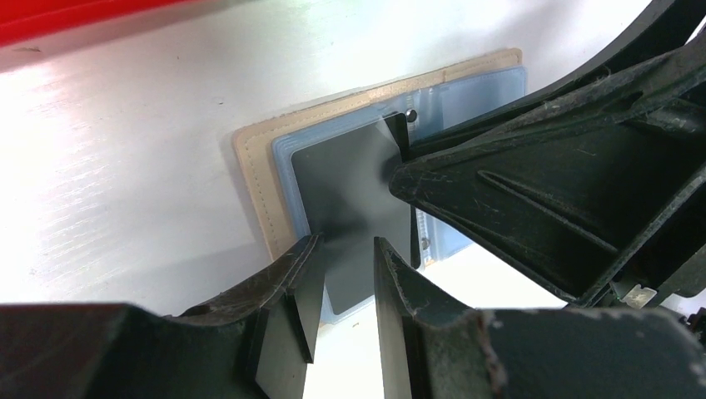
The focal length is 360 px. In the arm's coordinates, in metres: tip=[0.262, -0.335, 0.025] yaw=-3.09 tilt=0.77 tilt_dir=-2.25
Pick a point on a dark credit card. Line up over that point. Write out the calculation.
Dark credit card: pixel (350, 187)
Spot straight below the gripper: (333, 234)
Error right in the image ~ 0.008 m
Error up in the image ~ 0.021 m
Image right, in the arm's axes = (cos(yaw), sin(yaw)) = (cos(-3.09), sin(-3.09)) = (-0.999, -0.052)
Image up, in the arm's axes = (-sin(yaw), cos(yaw)) = (0.052, -0.999)
Move = error right * image right + error up * image up = 0.008 * (-0.999, -0.052) + 0.021 * (0.052, -0.999) = (-0.007, -0.021) m
Target = tip + move = (0.262, -0.335) + (-0.007, -0.021) = (0.255, -0.356) m
Distance to move = sqrt((-0.007)**2 + (-0.021)**2) = 0.022 m
Lined up before the move (within 0.02 m)? 0.022 >= 0.02, so no
